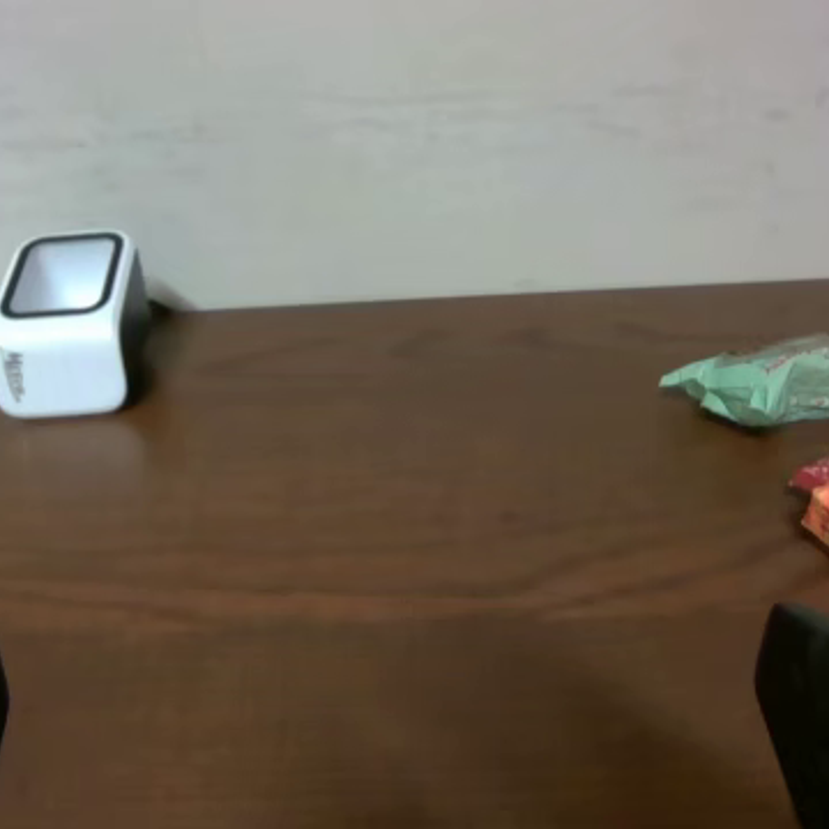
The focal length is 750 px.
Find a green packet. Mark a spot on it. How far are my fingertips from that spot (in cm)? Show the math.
Where the fingertips would meet: at (364, 685), depth ≈ 9.5 cm
Green packet: at (816, 376), depth ≈ 40.3 cm
Ahead = object depth - fingertip depth = 40.3 - 9.5 = 30.8 cm
Right of the fingertips ≈ 24.5 cm
Down from the fingertips ≈ -5.4 cm
Distance = sqrt(ahead^2 + right^2 + down^2) = sqrt(30.8^2 + 24.5^2 + (-5.4)^2) = 39.7 cm
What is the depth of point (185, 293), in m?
0.62
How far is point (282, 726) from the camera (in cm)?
28.0
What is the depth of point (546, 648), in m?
0.30
